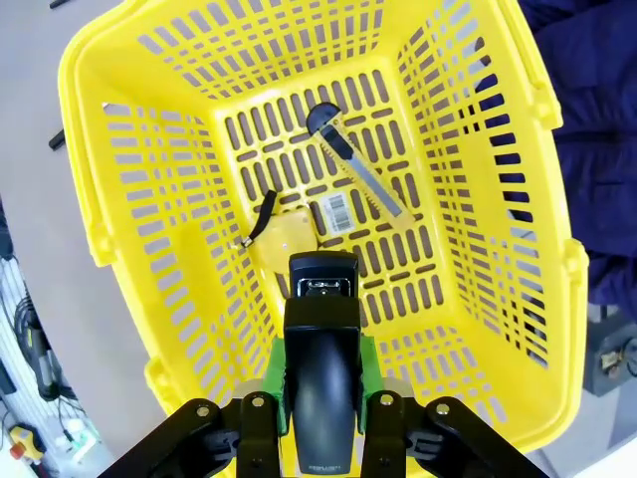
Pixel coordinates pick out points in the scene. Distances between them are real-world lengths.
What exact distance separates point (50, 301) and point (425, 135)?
19.91 inches

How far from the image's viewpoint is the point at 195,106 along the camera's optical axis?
30.1 cm

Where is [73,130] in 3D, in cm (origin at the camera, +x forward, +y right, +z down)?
(16.5, -14.0, -6.7)

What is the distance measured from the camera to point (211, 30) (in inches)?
7.96

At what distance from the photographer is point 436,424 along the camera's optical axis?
8.9 cm

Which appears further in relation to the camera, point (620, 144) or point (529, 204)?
point (620, 144)

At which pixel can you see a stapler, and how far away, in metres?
(320, 369), 0.117 metres

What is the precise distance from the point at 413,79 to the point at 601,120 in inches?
8.41

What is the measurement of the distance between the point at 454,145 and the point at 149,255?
23.4cm

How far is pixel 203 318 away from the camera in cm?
24.6

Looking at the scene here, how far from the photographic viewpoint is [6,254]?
534 mm

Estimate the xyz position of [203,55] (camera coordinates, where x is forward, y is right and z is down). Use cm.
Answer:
(22.9, -8.4, -14.1)

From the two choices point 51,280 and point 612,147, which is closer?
point 612,147

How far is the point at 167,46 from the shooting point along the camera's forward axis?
200 mm

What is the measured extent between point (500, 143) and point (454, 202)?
10.1 cm

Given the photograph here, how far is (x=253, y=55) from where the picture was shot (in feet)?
0.829

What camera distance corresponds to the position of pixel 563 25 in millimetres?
287

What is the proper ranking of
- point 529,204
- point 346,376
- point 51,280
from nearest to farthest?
point 346,376
point 529,204
point 51,280
